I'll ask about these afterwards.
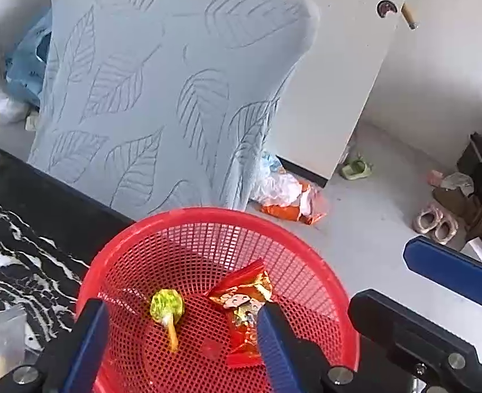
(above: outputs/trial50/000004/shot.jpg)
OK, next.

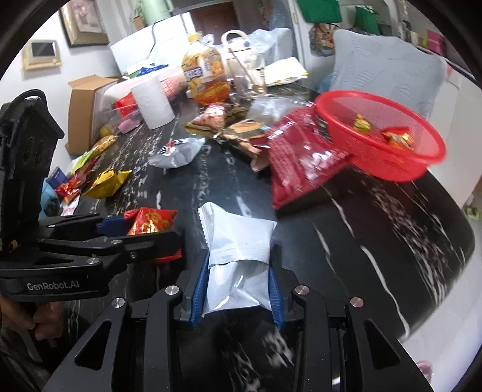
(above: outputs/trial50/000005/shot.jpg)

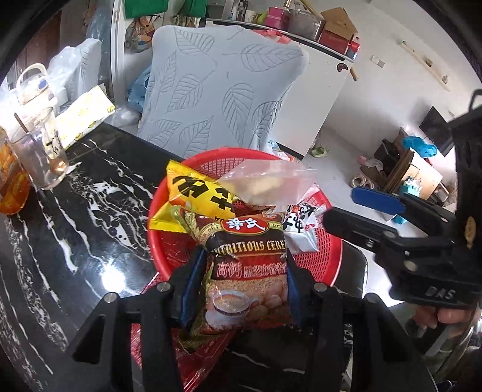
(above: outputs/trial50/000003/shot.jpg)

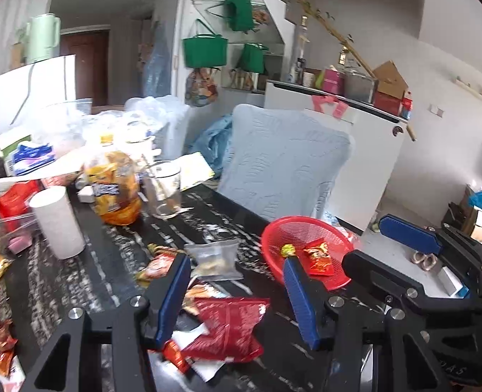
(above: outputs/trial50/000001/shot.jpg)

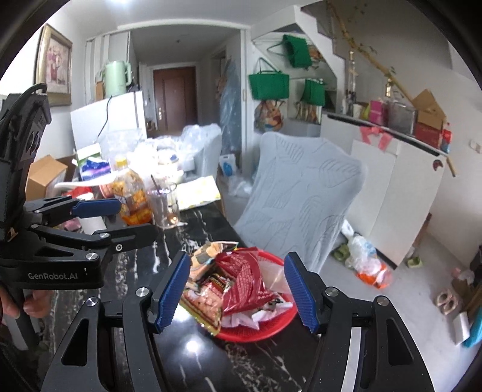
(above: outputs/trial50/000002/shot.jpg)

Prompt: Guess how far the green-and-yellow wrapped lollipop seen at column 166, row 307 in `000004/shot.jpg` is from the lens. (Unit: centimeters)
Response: 22.2 centimeters

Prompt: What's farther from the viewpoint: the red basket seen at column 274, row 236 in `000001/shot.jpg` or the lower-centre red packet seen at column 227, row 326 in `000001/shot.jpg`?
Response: the red basket

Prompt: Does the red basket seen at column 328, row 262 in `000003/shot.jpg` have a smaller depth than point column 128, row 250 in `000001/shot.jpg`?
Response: yes

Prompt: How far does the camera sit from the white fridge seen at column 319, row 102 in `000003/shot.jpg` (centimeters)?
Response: 113.5 centimeters

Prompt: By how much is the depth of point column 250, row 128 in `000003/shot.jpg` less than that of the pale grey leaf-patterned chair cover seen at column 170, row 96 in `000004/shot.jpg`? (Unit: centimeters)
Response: 6.9 centimeters

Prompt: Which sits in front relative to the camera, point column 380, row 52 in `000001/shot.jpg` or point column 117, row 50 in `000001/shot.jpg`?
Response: point column 380, row 52 in `000001/shot.jpg`

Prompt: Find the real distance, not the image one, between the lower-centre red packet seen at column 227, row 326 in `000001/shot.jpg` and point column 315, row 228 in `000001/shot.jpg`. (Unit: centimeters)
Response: 28.4 centimeters

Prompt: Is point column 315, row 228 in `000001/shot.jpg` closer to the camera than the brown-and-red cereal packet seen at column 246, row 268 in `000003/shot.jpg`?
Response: no

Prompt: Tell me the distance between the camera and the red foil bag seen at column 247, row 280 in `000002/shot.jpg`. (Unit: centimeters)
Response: 20.4 centimeters

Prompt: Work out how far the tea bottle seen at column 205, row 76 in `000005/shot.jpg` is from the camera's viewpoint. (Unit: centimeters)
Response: 34.5 centimeters

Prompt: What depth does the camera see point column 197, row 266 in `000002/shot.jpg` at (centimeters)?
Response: 25.4 centimeters

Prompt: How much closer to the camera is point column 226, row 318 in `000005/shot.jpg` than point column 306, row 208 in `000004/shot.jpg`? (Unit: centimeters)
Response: 137.4 centimeters

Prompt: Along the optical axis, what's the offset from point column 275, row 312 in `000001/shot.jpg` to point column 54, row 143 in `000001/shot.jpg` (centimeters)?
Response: 15.3 centimeters

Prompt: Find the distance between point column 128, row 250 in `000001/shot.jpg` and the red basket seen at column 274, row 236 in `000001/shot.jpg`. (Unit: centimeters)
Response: 27.8 centimeters

